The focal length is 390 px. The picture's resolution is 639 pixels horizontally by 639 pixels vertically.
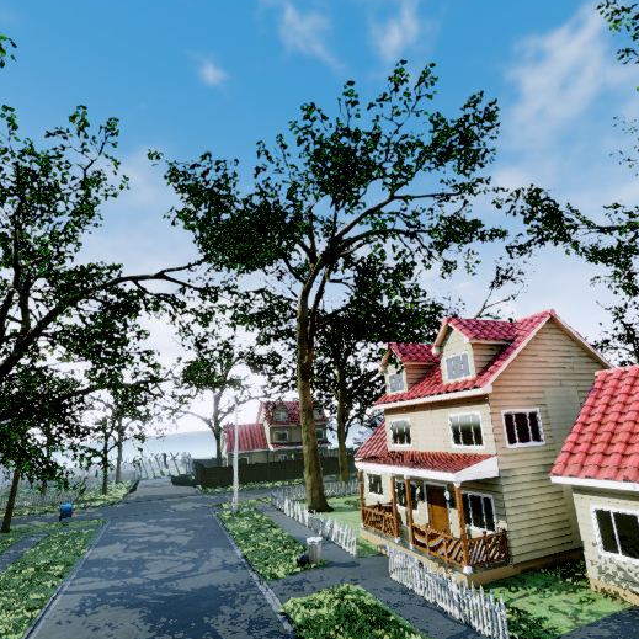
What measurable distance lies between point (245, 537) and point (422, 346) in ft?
46.5

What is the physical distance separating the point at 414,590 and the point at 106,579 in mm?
12501

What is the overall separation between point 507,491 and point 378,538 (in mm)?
6785

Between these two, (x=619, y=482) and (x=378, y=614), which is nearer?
(x=619, y=482)

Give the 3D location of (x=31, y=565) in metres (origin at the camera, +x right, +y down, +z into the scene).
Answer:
(-13.21, 11.40, 19.05)

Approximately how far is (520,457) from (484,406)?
221 centimetres

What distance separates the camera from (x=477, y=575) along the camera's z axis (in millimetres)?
12364

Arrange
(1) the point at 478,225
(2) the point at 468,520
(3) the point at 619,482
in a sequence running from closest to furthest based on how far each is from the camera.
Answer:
(3) the point at 619,482 → (2) the point at 468,520 → (1) the point at 478,225

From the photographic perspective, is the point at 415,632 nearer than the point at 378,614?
Yes

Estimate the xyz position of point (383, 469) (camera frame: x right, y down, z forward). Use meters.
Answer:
(2.96, 6.79, 17.56)

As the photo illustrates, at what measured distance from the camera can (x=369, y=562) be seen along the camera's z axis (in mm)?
15669

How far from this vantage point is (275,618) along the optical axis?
38.9ft

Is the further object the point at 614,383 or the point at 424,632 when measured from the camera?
the point at 614,383

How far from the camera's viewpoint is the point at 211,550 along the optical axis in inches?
769

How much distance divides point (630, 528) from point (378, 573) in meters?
8.42

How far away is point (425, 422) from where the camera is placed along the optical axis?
18.0 metres

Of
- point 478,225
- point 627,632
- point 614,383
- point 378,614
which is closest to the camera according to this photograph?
point 627,632

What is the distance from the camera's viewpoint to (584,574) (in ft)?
40.6

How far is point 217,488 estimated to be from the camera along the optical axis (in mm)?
43466

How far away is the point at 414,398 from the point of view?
1828 centimetres

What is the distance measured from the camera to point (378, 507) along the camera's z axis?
1989 cm

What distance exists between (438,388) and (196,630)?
1187cm

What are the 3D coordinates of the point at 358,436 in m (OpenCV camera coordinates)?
(7.11, 20.38, 67.94)
